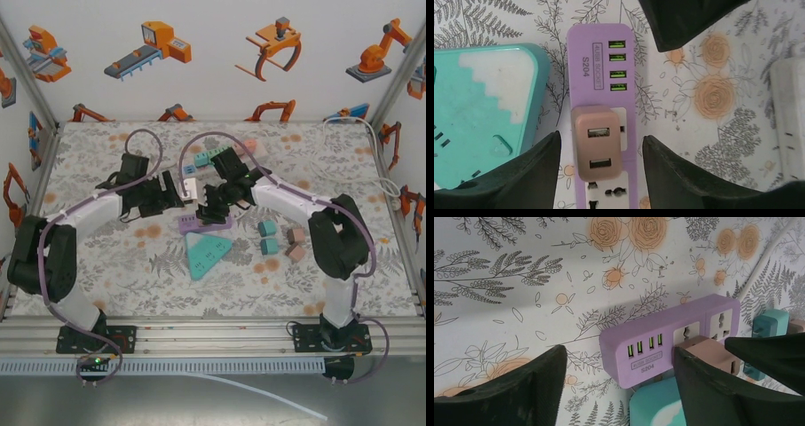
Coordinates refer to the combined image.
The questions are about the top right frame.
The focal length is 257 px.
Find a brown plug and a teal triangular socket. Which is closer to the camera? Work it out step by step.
Brown plug: pixel (598, 146), depth ~ 14.4 cm
Teal triangular socket: pixel (461, 115), depth ~ 16.7 cm
Compare the depths: 14.4 < 16.7
Answer: brown plug
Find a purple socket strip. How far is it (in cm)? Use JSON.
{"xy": [598, 69], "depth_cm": 18.6}
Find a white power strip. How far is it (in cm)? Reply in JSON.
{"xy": [792, 115], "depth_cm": 22.2}
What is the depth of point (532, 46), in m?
0.170
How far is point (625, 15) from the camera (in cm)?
21.5
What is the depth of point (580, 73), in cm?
18.4
